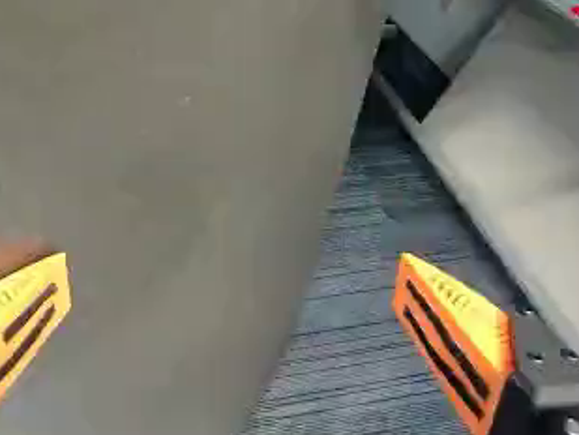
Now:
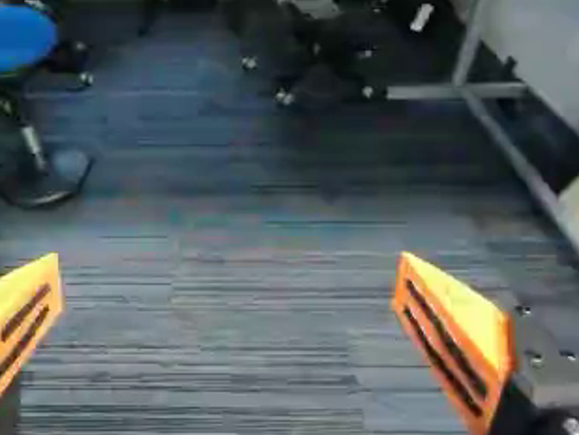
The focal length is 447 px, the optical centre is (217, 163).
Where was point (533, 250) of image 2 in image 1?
[400, 170]
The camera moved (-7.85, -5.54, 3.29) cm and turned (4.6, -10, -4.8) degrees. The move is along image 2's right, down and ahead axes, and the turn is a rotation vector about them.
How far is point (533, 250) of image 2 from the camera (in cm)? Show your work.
Match in image 1: (400, 170)
Lens distortion: small
Without the rotation = (400, 170) rotated by (-4.6, 10, 4.8) degrees = (498, 229)
Disparity in x = 498 - 533 = -35 px
Pixels from centre = 498 - 217 = 281 px
Depth = (focal length * move right - pixels from centre * move ahead) / disparity = (447 * (-7.85) - 281 * 3.29) / (-35) = (-3508.95 - 924.49) / (-35) = -4433.44 / (-35) = 126.7 cm
